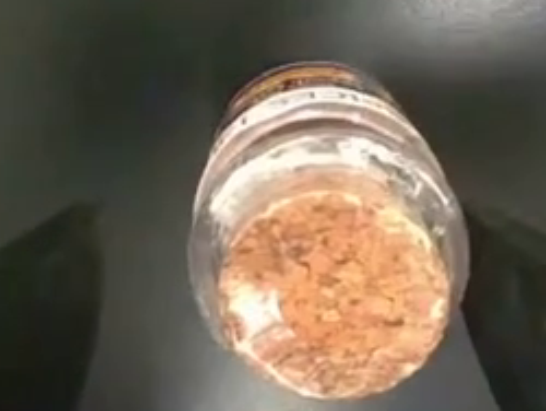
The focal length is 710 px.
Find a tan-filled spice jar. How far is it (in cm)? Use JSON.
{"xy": [328, 232], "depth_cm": 8.8}
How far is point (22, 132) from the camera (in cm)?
15.2
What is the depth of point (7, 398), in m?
0.071
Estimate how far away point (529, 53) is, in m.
0.139
